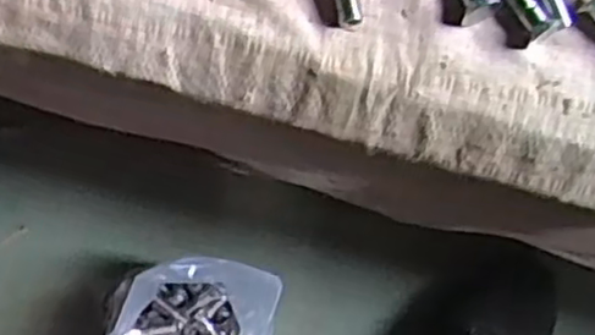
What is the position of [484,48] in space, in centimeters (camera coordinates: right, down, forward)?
(9.1, -5.8, 40.4)

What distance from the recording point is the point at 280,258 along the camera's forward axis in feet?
2.17

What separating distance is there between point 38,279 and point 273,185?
20.3cm

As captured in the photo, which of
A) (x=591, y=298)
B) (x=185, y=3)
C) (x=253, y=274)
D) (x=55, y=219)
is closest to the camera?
(x=185, y=3)

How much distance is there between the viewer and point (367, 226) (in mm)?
672

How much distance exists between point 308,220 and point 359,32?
0.979 feet

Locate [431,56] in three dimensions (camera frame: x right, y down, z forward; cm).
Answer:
(6.4, -5.3, 39.7)

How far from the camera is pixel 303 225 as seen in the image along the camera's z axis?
0.67m

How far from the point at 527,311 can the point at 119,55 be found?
0.42 metres

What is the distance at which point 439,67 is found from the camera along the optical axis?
0.40 meters

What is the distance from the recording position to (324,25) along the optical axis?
1.283 ft

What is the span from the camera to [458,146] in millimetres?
416

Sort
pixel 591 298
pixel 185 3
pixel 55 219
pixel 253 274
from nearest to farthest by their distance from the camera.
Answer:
pixel 185 3
pixel 253 274
pixel 55 219
pixel 591 298

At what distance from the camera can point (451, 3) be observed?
405 mm

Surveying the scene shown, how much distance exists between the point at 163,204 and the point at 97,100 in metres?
0.13

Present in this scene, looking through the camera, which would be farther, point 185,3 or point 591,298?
point 591,298

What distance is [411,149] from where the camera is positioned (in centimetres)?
41.9

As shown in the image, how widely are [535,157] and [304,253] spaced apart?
11.18 inches

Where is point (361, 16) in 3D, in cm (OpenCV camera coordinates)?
(2.9, -7.1, 38.6)

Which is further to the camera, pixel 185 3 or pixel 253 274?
pixel 253 274

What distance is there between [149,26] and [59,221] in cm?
30.9

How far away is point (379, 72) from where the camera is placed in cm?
39.2
